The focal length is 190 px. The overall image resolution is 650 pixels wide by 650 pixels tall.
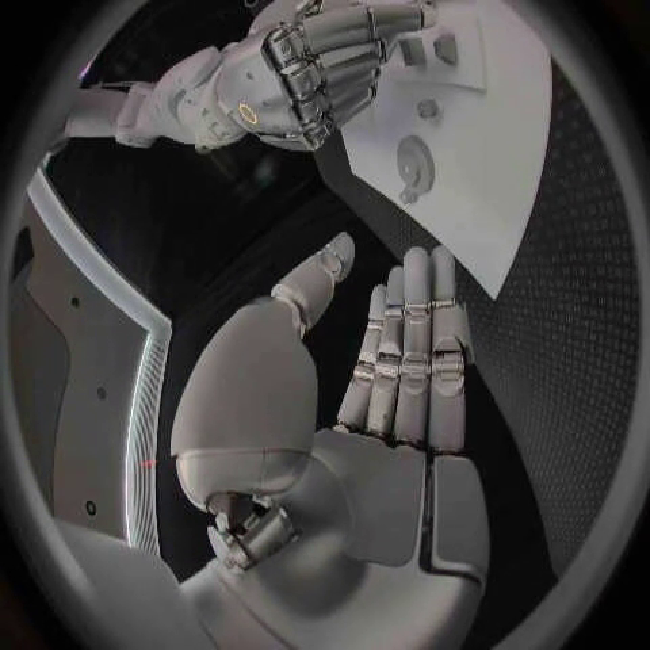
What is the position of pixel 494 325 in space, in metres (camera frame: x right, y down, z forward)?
(0.215, 0.002, 0.181)

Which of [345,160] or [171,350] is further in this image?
[171,350]

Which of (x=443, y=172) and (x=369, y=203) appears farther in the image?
(x=369, y=203)

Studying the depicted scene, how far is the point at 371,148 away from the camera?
27.3 centimetres

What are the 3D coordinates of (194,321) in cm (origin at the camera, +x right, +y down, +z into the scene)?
(-128.3, -1.8, 149.3)

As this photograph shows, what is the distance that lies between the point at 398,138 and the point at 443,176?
0.084 meters

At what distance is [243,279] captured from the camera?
1444 mm

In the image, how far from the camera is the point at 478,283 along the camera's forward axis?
7.38 inches

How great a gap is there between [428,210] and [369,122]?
0.154m

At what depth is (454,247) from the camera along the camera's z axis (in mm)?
204

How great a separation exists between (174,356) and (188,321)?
1.051 feet

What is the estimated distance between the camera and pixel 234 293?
1.425 m

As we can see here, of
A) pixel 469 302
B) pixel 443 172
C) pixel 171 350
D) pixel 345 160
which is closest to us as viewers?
pixel 443 172

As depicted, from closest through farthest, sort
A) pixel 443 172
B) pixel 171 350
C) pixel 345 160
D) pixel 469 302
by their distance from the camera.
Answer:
pixel 443 172, pixel 469 302, pixel 345 160, pixel 171 350

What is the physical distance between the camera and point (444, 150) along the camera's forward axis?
0.137m

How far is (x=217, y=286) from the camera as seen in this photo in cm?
153.7

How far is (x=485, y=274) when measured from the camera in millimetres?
166

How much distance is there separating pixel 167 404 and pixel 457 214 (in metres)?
2.046

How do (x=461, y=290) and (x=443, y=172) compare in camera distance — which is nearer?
(x=443, y=172)

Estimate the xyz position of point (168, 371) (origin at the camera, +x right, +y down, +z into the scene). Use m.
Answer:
(-1.559, 0.373, 1.374)

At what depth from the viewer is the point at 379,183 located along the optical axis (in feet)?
1.062

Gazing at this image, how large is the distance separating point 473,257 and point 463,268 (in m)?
0.031

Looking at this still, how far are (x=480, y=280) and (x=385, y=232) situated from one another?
297 mm
